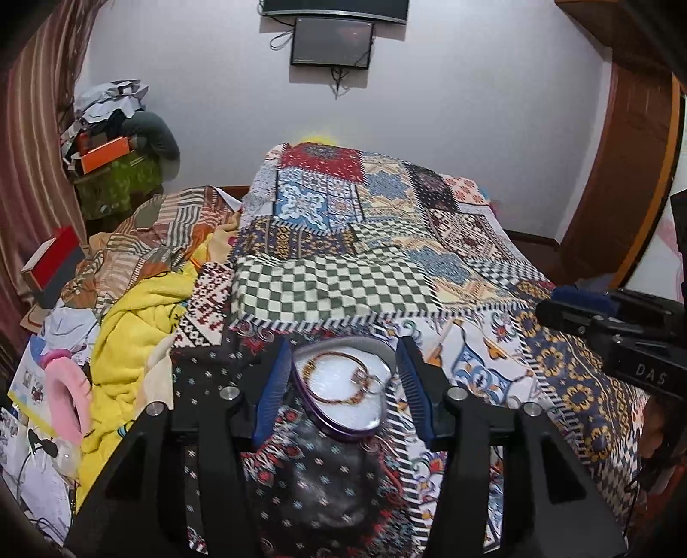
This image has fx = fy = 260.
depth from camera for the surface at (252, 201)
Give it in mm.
about 592 millimetres
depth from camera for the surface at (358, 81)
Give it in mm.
about 1117 millimetres
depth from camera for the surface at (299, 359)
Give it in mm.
about 228 millimetres
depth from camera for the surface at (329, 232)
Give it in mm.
about 565 millimetres
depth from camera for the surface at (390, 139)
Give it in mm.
about 1351 millimetres
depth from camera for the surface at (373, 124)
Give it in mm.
about 1291 millimetres
